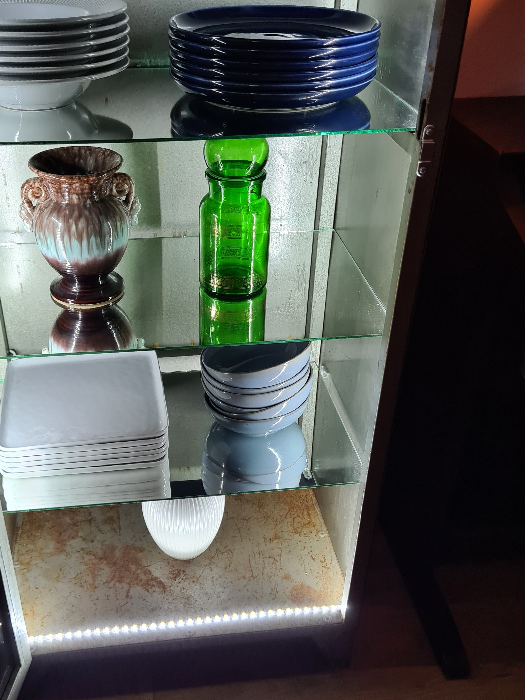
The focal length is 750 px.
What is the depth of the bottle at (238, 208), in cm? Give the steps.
Opposite edges: (234, 139), (234, 299)
Physical size ≈ 23.6 cm
Size in the image = 299 - 139 = 160 px
Distance = focal length * physical size / size in the image = 750 * 23.6 / 160 = 110.6 cm
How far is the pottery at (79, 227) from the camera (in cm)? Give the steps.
Opposite edges: (81, 146), (82, 307)
Physical size ≈ 23.6 cm
Size in the image = sqrt((82 - 81)^2 + (307 - 146)^2) = 161 px
Distance = focal length * physical size / size in the image = 750 * 23.6 / 161 = 109.9 cm
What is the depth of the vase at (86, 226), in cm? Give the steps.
Opposite edges: (80, 145), (80, 307)
Physical size ≈ 23.6 cm
Size in the image = 307 - 145 = 162 px
Distance = focal length * physical size / size in the image = 750 * 23.6 / 162 = 109.3 cm
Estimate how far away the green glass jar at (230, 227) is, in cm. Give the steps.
Opposite edges: (235, 139), (235, 298)
Physical size ≈ 23.6 cm
Size in the image = 298 - 139 = 159 px
Distance = focal length * physical size / size in the image = 750 * 23.6 / 159 = 111.3 cm
